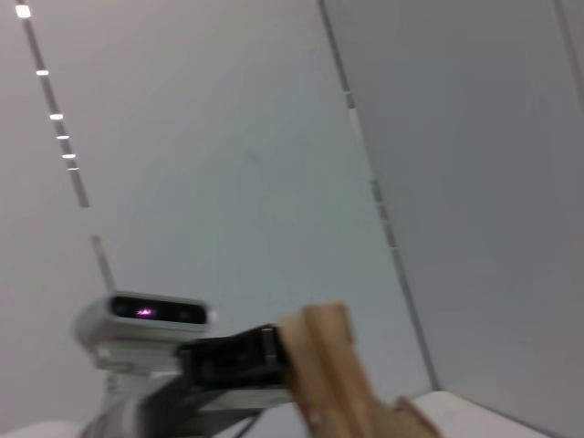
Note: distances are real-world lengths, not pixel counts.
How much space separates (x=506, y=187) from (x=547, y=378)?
0.729 ft

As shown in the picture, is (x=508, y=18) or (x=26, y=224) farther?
(x=26, y=224)

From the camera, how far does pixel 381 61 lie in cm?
75.4

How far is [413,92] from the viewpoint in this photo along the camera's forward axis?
709 mm

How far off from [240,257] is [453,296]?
30.3cm

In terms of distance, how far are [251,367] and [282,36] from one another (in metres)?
0.671

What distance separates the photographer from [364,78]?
0.807m

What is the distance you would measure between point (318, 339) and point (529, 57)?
41.2 centimetres

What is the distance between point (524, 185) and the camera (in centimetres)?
58.1

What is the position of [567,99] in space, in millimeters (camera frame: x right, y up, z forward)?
(242, 109, 503)

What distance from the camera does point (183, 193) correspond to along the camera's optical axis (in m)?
0.779

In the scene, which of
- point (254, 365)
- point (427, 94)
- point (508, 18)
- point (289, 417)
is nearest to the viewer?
point (254, 365)

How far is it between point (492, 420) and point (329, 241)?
326 millimetres

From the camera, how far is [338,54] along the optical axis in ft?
2.793

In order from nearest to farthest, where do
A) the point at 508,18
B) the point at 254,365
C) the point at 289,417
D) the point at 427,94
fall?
1. the point at 254,365
2. the point at 508,18
3. the point at 427,94
4. the point at 289,417

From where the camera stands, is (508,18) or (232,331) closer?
(508,18)

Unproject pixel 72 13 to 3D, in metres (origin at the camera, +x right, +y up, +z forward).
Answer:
(-0.302, 0.278, 0.748)

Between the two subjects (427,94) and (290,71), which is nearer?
(427,94)

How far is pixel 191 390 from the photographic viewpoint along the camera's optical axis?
26.2 cm

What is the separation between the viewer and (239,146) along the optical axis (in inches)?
31.66

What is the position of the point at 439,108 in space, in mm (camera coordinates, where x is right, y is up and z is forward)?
(171, 136, 672)

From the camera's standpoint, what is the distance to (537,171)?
1.833 ft
